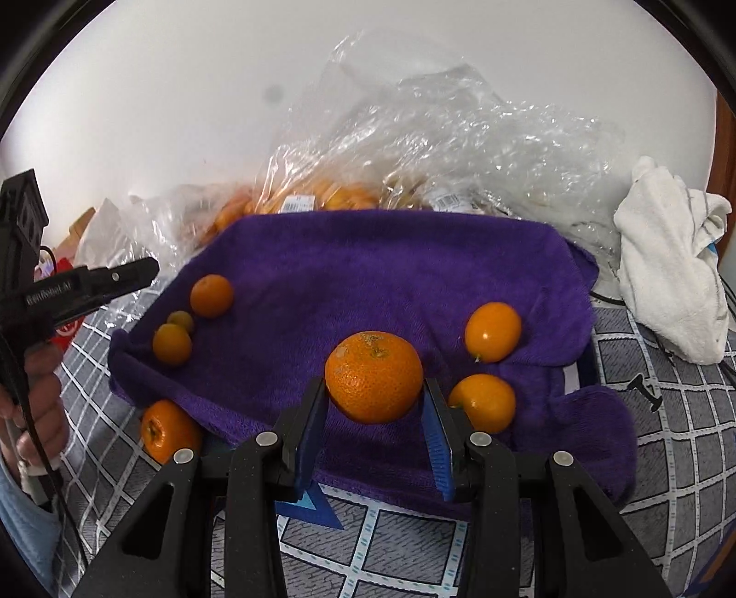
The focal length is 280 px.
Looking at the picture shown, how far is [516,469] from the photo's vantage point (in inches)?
2.36

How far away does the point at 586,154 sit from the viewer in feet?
0.685

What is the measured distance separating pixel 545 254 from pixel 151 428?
0.292 metres

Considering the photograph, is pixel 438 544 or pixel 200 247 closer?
pixel 438 544

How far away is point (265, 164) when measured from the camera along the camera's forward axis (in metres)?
0.335

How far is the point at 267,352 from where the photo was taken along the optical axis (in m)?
0.187

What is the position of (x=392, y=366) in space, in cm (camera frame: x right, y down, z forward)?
(0.7, 2.0, 10.5)

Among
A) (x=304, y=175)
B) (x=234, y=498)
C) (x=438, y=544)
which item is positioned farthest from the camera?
(x=304, y=175)

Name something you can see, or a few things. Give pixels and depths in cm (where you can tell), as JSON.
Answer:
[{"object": "white rag", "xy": [671, 267]}, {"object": "purple cloth", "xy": [368, 267], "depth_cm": 23.9}, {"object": "large mandarin", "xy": [374, 376], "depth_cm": 10.2}, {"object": "mat", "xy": [666, 460]}]

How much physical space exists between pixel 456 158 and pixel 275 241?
0.691 feet

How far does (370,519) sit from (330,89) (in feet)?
1.341

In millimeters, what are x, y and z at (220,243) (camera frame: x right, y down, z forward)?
(-164, -74, 267)

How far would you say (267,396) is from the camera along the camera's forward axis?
0.162 metres

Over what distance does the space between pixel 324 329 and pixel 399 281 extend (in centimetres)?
6.9

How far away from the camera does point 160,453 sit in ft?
0.360

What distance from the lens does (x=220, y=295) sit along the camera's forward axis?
8.43 inches

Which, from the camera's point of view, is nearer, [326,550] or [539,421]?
[326,550]

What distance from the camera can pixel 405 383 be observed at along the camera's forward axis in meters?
0.105
